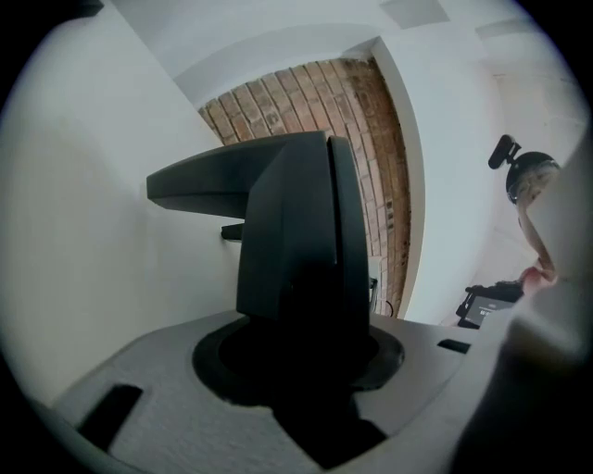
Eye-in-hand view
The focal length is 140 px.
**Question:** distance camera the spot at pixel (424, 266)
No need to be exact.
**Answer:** Close to 707 mm.

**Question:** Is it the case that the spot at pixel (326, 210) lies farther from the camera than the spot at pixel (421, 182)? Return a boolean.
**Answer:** false

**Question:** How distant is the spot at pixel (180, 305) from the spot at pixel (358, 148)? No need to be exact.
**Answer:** About 721 mm apart.

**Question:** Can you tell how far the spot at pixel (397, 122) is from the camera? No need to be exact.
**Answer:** Its depth is about 473 mm.

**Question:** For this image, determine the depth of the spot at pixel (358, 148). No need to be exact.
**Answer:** Estimated at 524 mm.

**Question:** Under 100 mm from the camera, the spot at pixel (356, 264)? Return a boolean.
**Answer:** true

